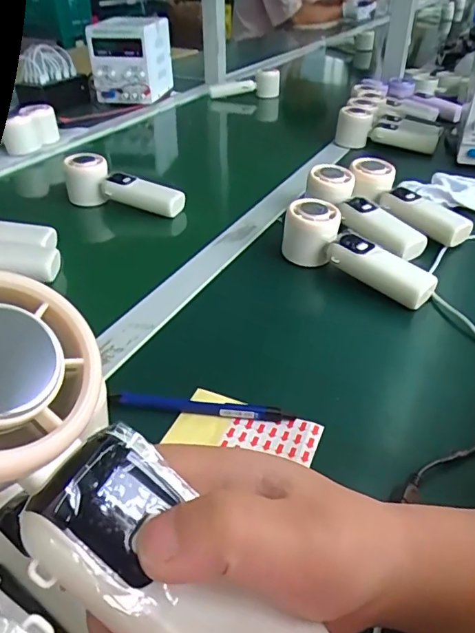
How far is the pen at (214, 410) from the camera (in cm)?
35.8
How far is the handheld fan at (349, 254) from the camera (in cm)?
49.1
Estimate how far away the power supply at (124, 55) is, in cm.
108.2
